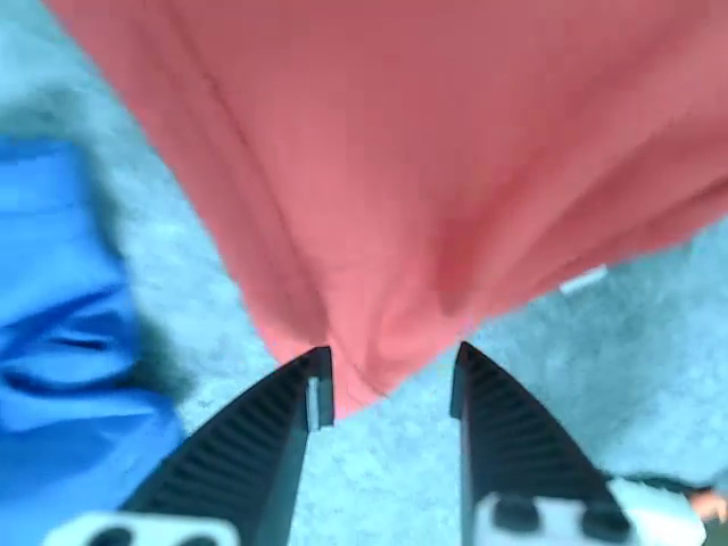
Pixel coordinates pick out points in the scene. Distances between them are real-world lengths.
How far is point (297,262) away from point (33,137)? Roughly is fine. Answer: Around 68 millimeters
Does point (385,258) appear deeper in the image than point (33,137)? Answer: Yes
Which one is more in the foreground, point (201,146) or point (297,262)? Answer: Point (201,146)
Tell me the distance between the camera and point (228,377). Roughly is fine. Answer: Around 164 millimeters
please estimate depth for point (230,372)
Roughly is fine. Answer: Around 163 millimeters
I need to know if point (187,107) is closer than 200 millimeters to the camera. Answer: Yes
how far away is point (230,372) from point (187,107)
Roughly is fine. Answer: Around 83 millimeters
